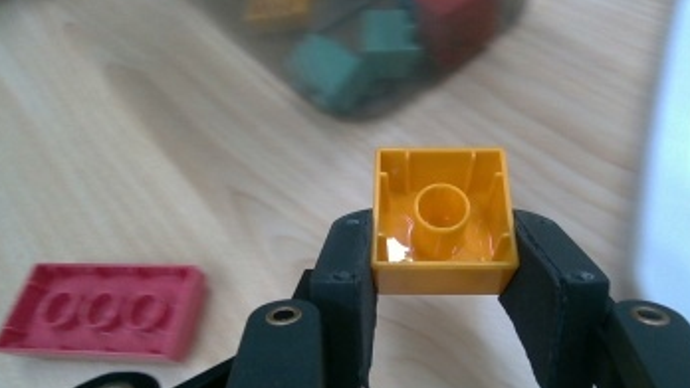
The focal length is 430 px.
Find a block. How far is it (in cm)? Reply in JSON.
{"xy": [114, 311], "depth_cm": 14.6}
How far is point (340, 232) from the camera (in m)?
0.091
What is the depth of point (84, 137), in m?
0.206
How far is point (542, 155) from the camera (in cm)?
17.4
